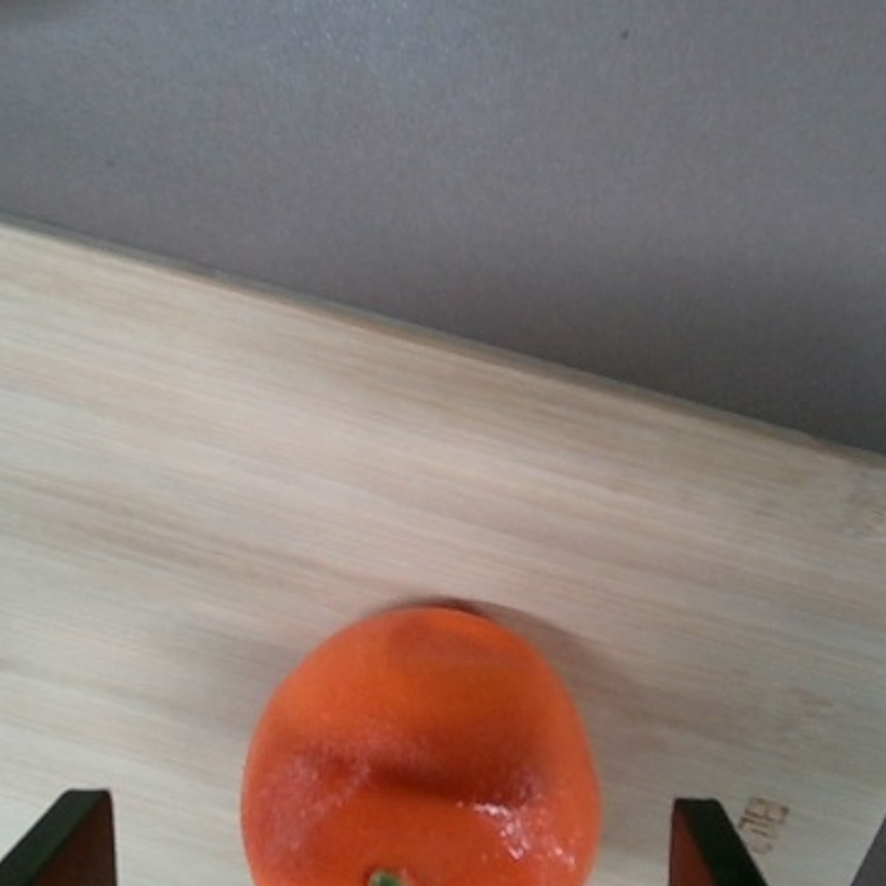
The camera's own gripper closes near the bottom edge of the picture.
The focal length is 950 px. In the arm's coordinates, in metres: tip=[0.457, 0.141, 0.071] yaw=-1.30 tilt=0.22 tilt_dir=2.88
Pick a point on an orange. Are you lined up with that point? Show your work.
Orange: at (422, 792)
Spot straight below the gripper: (404, 810)
Offset right in the image ≈ 0.004 m
Offset up in the image ≈ 0.003 m
Image right, in the arm's axes = (cos(yaw), sin(yaw)) = (cos(-1.30), sin(-1.30)) = (0.267, -0.964)
Image up, in the arm's axes = (-sin(yaw), cos(yaw)) = (0.964, 0.267)
Move = offset right × image right + offset up × image up = 0.004 × (0.267, -0.964) + 0.003 × (0.964, 0.267) = (0.004, -0.003) m
Goal = tip + move = (0.457, 0.141) + (0.004, -0.003) = (0.461, 0.138) m
Length of the move = √(0.004² + (-0.003)²) = 0.005 m
Lined up (within 0.02 m)? 0.005 < 0.02, so yes
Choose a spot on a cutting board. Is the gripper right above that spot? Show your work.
Cutting board: at (276, 580)
Spot straight below the gripper: (404, 810)
Offset right in the image ≈ -0.038 m
Offset up in the image ≈ 0.025 m
Image right, in the arm's axes = (cos(yaw), sin(yaw)) = (cos(-1.30), sin(-1.30)) = (0.267, -0.964)
Image up, in the arm's axes = (-sin(yaw), cos(yaw)) = (0.964, 0.267)
Move = offset right × image right + offset up × image up = -0.038 × (0.267, -0.964) + 0.025 × (0.964, 0.267) = (0.014, 0.043) m
Goal = tip + move = (0.457, 0.141) + (0.014, 0.043) = (0.471, 0.184) m
Length of the move = √(0.014² + 0.043²) = 0.045 m
Lined up (within 0.02 m)? 0.045 ≥ 0.02, so no
